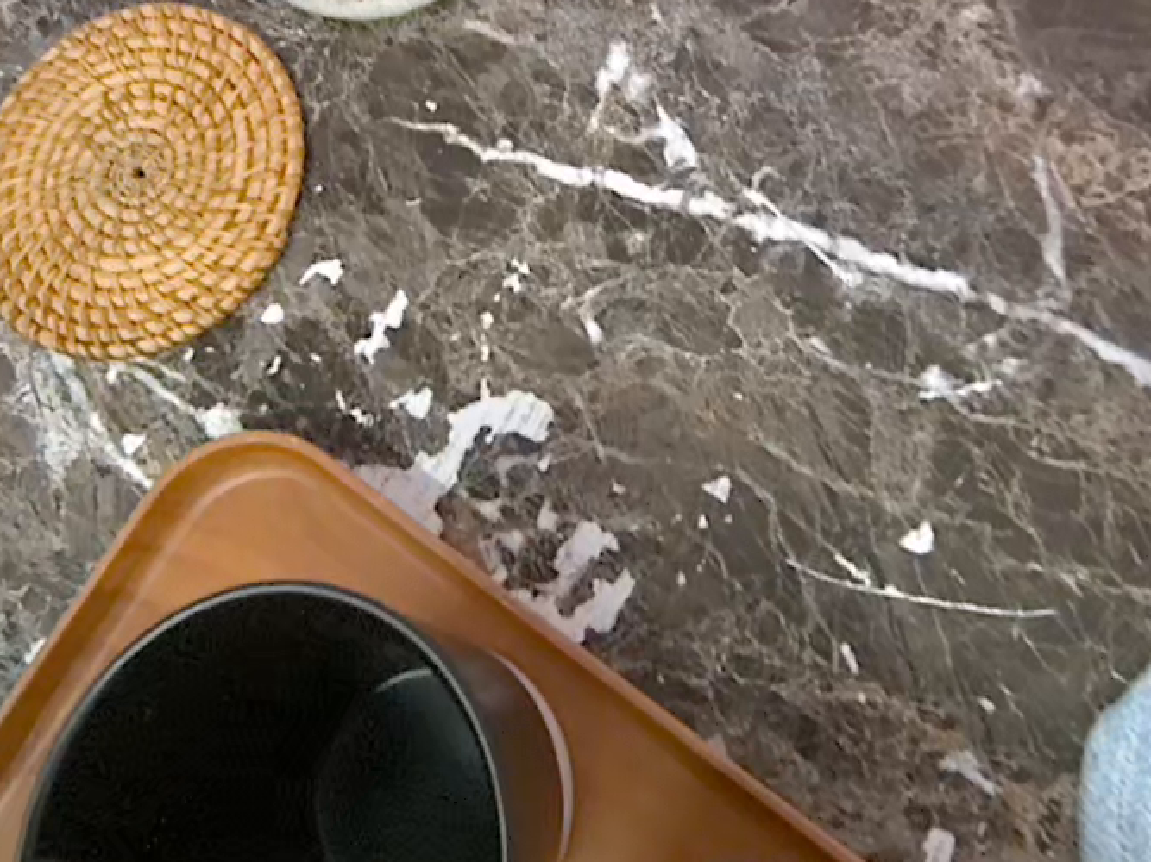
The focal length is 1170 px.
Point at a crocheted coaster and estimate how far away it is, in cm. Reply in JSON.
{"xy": [137, 174], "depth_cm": 35.1}
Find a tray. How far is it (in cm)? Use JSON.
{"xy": [264, 512], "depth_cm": 31.7}
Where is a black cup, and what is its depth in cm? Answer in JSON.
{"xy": [299, 787], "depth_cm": 28.1}
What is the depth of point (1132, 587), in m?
0.29
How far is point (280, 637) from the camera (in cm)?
23.0
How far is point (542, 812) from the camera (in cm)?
23.8
